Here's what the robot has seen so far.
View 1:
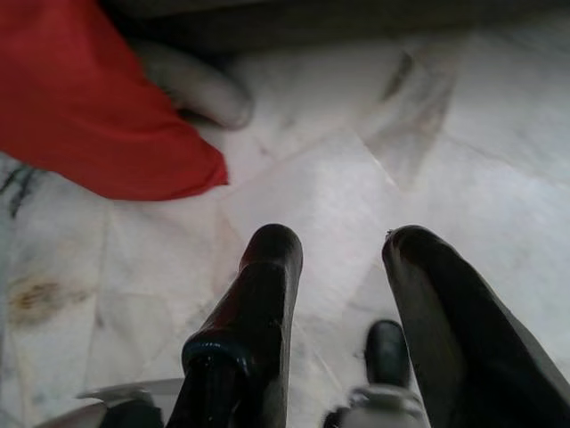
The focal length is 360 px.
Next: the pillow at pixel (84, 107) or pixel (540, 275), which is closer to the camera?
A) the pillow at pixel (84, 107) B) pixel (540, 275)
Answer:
A
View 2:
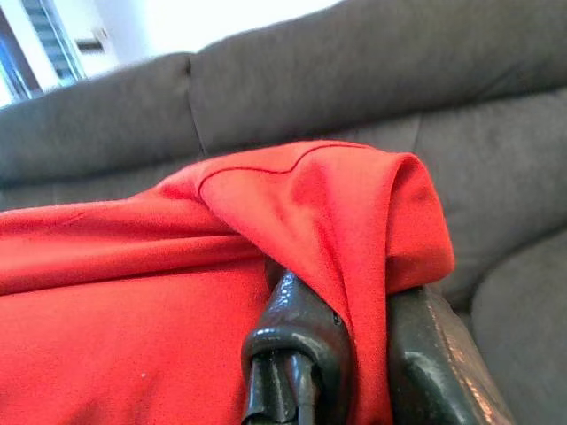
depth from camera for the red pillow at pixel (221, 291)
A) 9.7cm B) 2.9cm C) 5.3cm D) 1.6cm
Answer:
A
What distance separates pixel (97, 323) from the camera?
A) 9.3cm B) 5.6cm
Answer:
A
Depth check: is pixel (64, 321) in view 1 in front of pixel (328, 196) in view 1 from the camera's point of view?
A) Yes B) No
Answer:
B
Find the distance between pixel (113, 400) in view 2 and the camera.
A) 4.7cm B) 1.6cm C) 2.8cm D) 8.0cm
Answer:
D
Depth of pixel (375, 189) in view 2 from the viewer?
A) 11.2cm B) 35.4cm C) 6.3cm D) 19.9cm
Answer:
C
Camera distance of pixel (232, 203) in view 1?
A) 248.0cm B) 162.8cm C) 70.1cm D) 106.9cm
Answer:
C
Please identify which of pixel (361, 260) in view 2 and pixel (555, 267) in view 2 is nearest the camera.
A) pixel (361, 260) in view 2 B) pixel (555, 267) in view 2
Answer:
A
